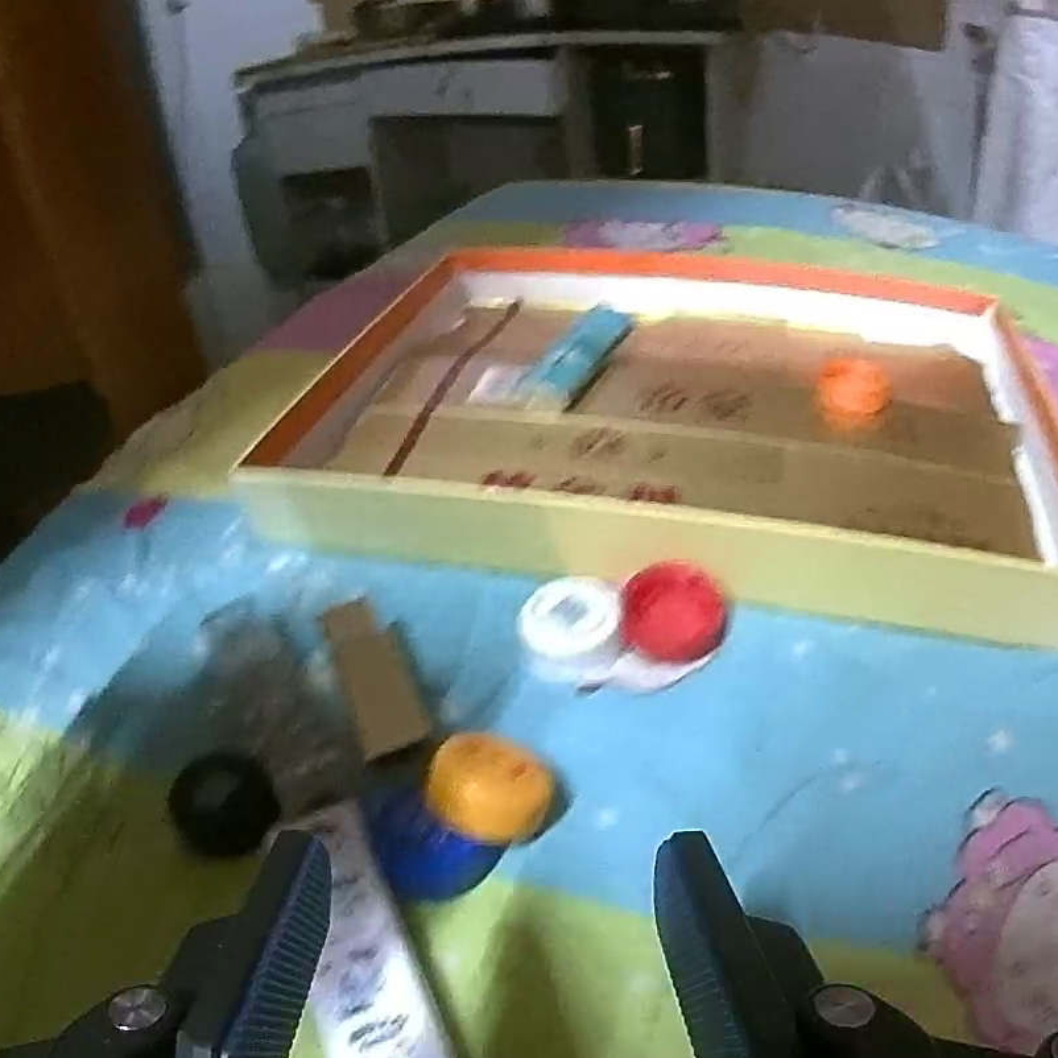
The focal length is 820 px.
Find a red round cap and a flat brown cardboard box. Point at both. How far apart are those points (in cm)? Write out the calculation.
Red round cap: pixel (677, 608), depth ≈ 23.6 cm
Flat brown cardboard box: pixel (377, 680), depth ≈ 22.2 cm
Gap across the image ≈ 8.8 cm
Depth gap = 23.6 - 22.2 = 1.4 cm
Straight-line distance = √(gap across the image² + depth gap²) = √(8.8² + 1.4²) = 8.9 cm
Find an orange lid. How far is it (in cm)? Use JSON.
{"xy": [466, 811], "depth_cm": 18.6}
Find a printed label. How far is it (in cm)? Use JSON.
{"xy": [388, 1017], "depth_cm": 15.7}
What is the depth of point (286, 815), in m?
0.206
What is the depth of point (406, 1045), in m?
0.152
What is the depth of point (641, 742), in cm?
21.4
